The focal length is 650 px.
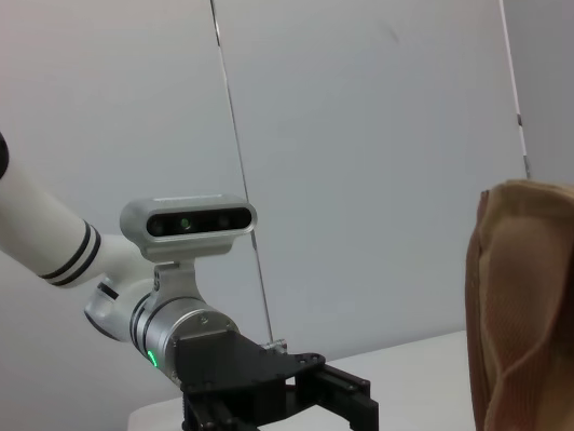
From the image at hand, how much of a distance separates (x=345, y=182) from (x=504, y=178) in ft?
0.786

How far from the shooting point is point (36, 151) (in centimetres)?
84.7

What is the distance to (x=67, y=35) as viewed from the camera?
0.850 m

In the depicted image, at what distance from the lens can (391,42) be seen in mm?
922

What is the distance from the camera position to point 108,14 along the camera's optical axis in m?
0.857

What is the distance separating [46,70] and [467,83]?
57.7 centimetres

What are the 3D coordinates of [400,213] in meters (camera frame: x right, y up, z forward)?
(0.164, 0.003, 0.938)

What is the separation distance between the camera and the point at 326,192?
0.918 m

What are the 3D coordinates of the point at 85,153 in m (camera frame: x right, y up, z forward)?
(-0.263, 0.080, 0.859)

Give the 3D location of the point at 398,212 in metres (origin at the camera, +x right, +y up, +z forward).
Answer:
(0.161, 0.005, 0.938)

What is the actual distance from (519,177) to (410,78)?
8.67 inches

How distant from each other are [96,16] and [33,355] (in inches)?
17.64

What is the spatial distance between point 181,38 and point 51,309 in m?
0.396

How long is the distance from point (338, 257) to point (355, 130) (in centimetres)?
18.2

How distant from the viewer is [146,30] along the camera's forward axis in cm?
86.6

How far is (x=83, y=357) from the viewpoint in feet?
2.866

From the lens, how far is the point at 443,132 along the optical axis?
3.092ft

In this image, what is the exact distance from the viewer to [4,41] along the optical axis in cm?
83.7
